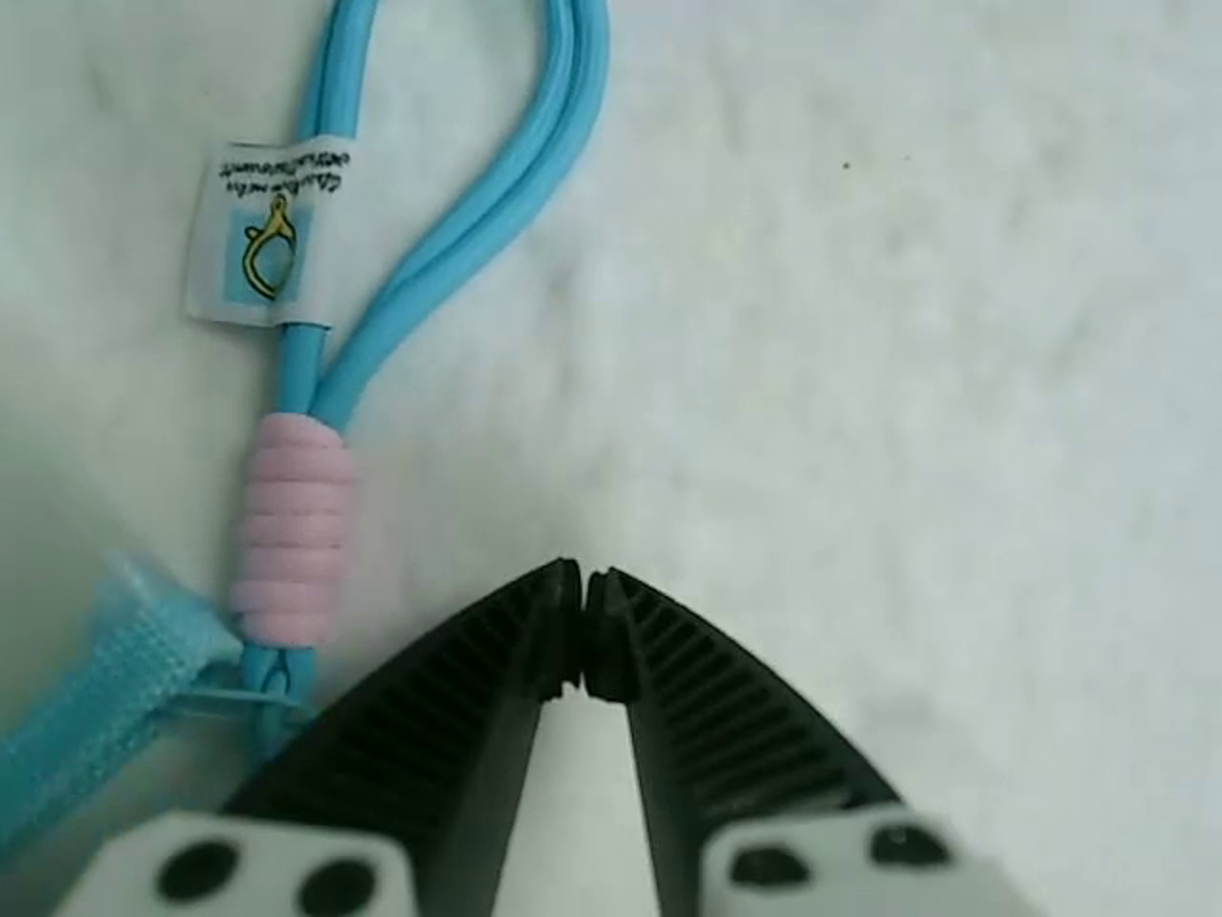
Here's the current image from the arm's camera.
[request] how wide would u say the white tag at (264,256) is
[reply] Something like 2.7 centimeters.
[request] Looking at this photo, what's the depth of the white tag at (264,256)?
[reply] Looks like 16.2 centimeters.
